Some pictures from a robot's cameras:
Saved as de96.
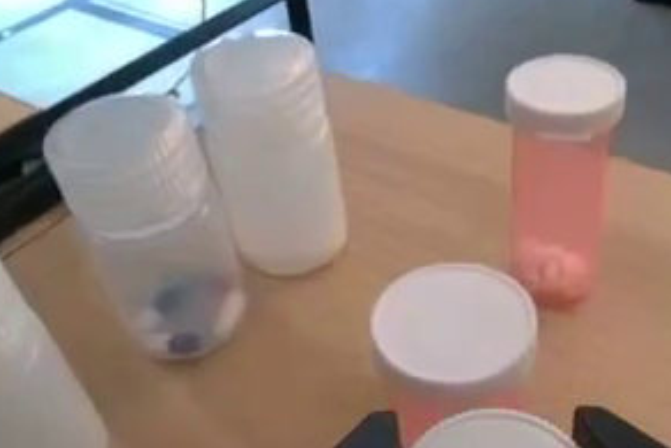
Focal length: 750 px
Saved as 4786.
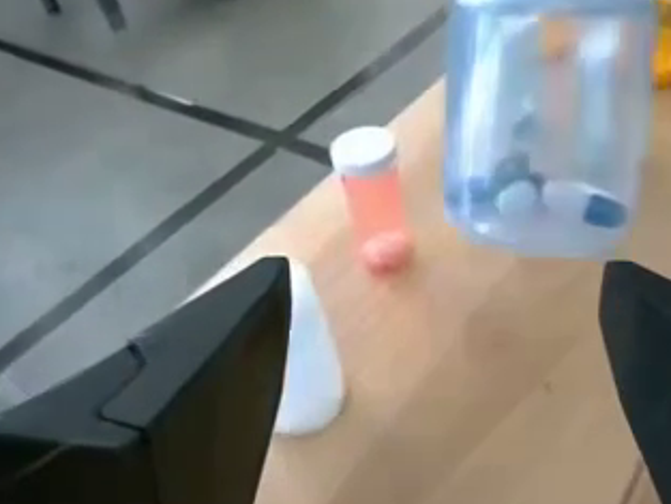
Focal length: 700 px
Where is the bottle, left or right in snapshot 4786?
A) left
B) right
B

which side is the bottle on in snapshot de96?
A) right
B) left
B

